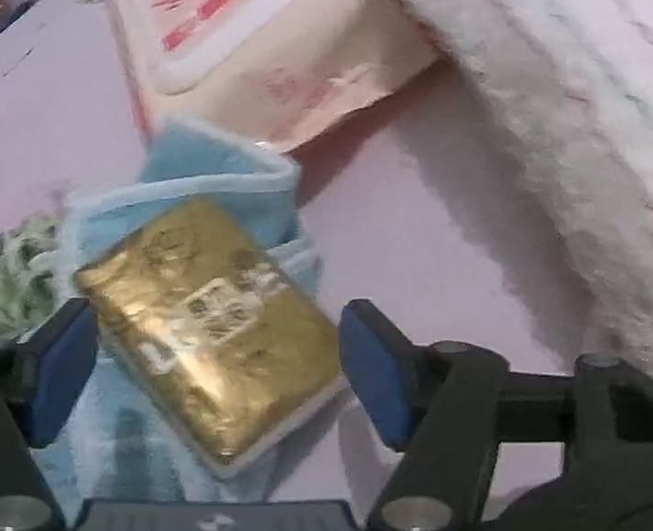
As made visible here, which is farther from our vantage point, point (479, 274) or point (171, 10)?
point (171, 10)

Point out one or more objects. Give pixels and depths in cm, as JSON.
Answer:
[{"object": "blanket", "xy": [617, 109], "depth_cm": 14.2}, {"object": "folded light blue cloth", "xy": [216, 182], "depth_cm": 22.5}, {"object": "gold-wrapped pack", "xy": [216, 338], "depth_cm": 19.4}]

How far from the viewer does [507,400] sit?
88 millimetres

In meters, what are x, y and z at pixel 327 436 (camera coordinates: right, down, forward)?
(0.001, 0.052, 0.203)

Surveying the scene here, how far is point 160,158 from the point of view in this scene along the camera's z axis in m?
0.24

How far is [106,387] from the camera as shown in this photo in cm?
20.4

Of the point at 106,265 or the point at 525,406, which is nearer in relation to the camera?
the point at 525,406

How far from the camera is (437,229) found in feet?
0.72

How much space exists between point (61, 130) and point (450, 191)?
254mm

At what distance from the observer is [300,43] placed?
23.8 cm

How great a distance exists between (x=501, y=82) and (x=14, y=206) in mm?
292

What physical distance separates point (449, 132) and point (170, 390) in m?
0.13

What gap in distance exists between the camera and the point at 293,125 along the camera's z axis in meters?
0.25

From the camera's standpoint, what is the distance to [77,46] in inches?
16.63

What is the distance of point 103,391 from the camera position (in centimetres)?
20.3

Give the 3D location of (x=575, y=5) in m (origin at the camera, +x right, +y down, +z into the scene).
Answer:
(0.063, -0.061, 0.152)

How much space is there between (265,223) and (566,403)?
0.514 feet

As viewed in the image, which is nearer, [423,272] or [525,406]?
[525,406]
